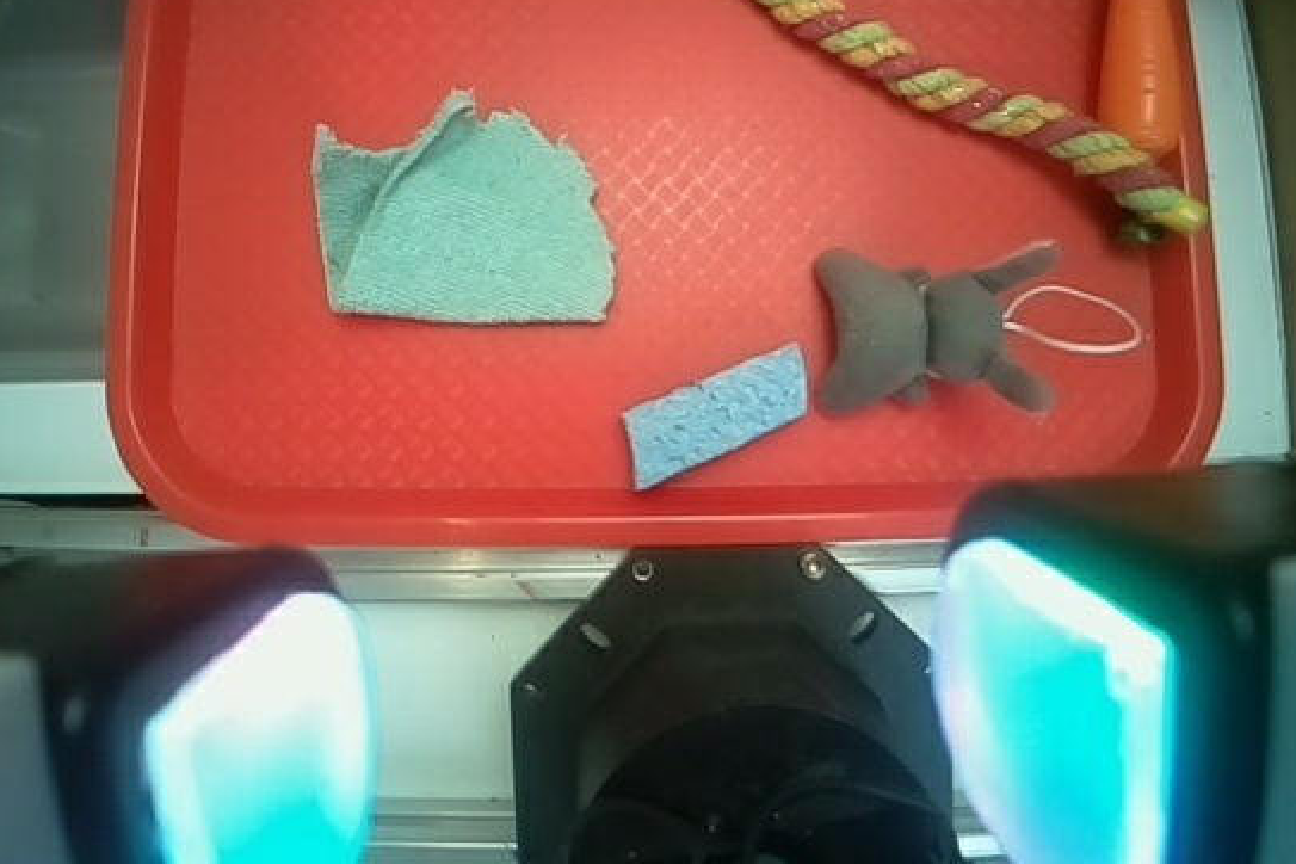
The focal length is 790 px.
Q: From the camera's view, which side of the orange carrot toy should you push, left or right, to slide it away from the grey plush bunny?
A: Left.
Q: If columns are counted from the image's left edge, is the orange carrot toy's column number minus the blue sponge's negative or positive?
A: Positive.
